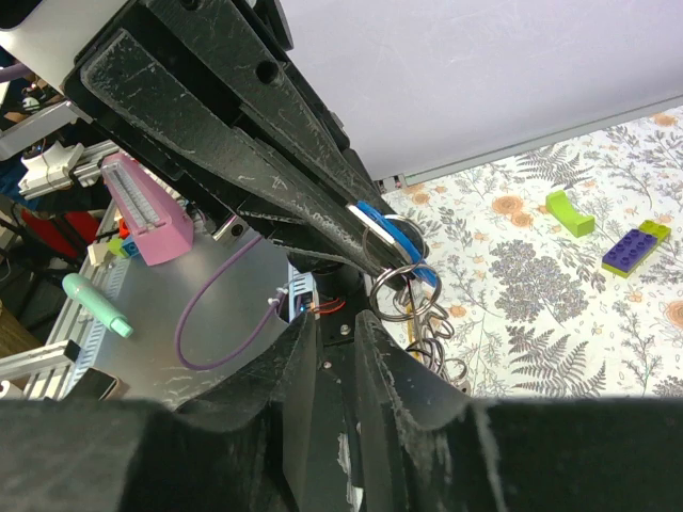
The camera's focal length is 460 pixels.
Between the point at column 655, row 54 and the point at column 287, row 233, the one that comes first in depth is the point at column 287, row 233.
Looking at the point at column 678, row 54 and the point at column 586, row 324, the one further back is the point at column 678, row 54.
In the real scene, the point at column 635, row 190 and the point at column 678, row 54 are separated by 343 mm, point to point.
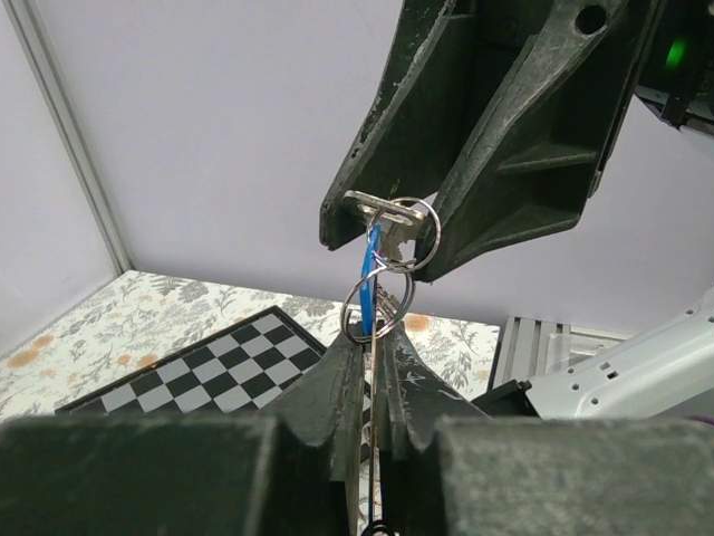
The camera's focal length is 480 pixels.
Between the point at column 480, row 388 and the point at column 457, row 409, the one that comes first in depth is the point at column 457, row 409.
Looking at the point at column 560, row 123 and the point at column 147, row 325, the one further back is the point at column 147, row 325.
In the real scene, the point at column 480, row 388 and the point at column 560, row 123 are separated by 501 mm, point to point.
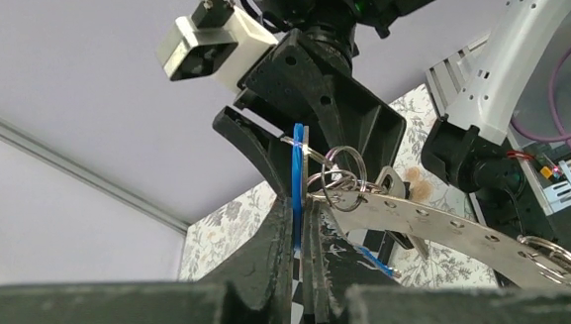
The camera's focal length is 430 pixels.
Between the point at column 173, row 320 and the point at column 160, row 221, the one that comes first in depth is the point at column 173, row 320.
Looking at the point at column 130, row 92 and the point at column 317, row 212, the one further back is the point at column 130, row 92.
In the real scene, the point at column 160, row 221 and the point at column 32, row 231 are separated by 309 mm, point to point.
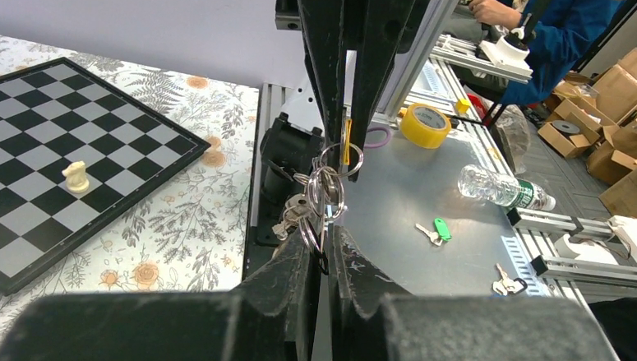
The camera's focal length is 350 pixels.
Between the point at column 501, row 291 and the point at column 329, row 4, the one that comes first in depth is the point at column 329, row 4.
Looking at the point at column 415, row 244 and the point at column 595, row 135, the one further back is the point at column 595, row 135.
In the real scene, the point at column 501, row 291 and the point at column 329, row 4 are separated by 574 mm, point to point.
